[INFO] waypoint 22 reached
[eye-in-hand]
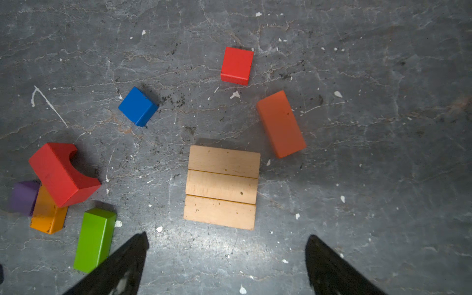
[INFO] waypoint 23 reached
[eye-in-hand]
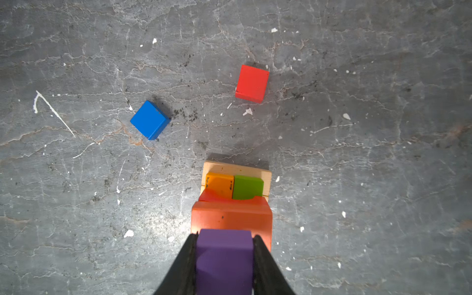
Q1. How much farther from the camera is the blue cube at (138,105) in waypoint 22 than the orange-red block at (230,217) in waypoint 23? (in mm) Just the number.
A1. 61

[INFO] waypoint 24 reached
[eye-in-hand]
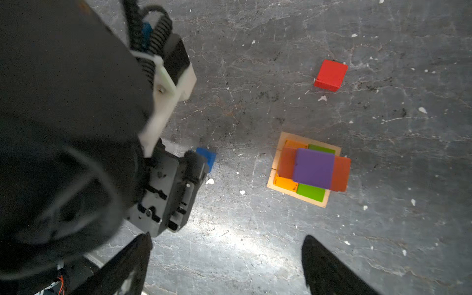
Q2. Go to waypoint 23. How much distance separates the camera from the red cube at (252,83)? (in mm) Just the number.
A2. 174

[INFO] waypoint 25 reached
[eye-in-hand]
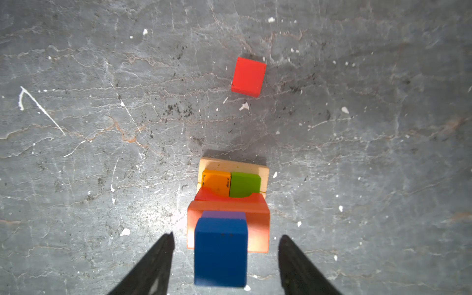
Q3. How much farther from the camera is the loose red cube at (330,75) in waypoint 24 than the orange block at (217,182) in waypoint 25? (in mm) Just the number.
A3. 53

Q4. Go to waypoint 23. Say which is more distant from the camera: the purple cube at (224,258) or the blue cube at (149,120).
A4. blue cube

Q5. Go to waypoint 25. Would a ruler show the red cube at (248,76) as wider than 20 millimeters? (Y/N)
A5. Y

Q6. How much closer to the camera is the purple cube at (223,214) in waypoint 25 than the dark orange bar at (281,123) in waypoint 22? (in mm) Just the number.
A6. 59

